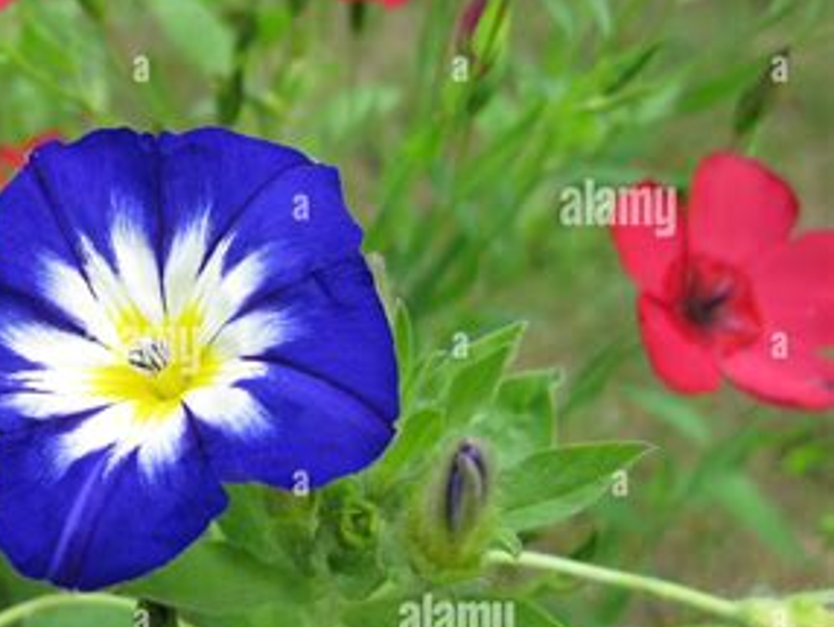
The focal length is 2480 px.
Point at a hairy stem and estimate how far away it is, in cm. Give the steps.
Location: (619, 581)
Endpoints: (491, 552), (736, 608)
Size in the image = √((736 − 491)² + (608 − 552)²) = 251 px
True size ≈ 2.0 cm
Depth = focal length × true size ÷ size in the image = 2480 × 2.0 ÷ 251 = 19.8 cm
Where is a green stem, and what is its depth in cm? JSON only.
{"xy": [80, 599], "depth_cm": 22.8}
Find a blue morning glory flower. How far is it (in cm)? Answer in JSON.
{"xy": [147, 345], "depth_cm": 20.6}
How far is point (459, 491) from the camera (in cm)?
19.1
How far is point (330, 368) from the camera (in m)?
0.191
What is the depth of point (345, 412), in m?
0.189
